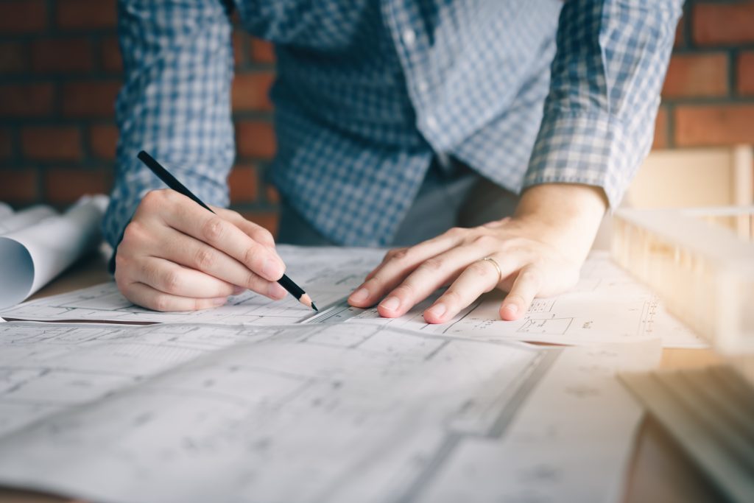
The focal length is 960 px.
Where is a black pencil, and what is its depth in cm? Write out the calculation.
Position in the image: (198, 201)
Opposite edges: (139, 153), (317, 310)
Size in the image = sqrt((317 - 139)^2 + (310 - 153)^2) = 237 px
True size ≈ 18.6 cm
Distance from the camera = focal length * true size / size in the image = 960 * 18.6 / 237 = 75.3 cm
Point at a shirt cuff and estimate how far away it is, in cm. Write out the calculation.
Position in the image: (586, 154)
Opposite edges: (533, 149), (643, 157)
Size in the image = sqrt((643 - 533)^2 + (157 - 149)^2) = 110 px
True size ≈ 9.8 cm
Distance from the camera = focal length * true size / size in the image = 960 * 9.8 / 110 = 85.5 cm
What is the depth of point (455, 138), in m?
1.051
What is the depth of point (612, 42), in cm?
86.1
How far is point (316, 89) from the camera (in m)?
1.109
